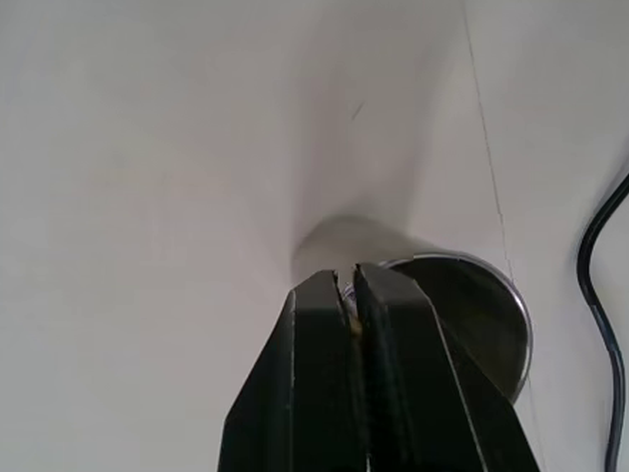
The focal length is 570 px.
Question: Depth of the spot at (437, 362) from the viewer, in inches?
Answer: Estimated at 3 inches.

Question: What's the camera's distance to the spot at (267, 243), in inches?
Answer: I'd estimate 9 inches.

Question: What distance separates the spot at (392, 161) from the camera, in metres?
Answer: Roughly 0.24 metres from the viewpoint.

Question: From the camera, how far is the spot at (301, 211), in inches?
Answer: It's roughly 9 inches from the lens.

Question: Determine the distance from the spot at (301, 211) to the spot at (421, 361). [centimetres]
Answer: Roughly 17 centimetres in a straight line.

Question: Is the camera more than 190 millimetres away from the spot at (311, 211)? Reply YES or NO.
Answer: YES

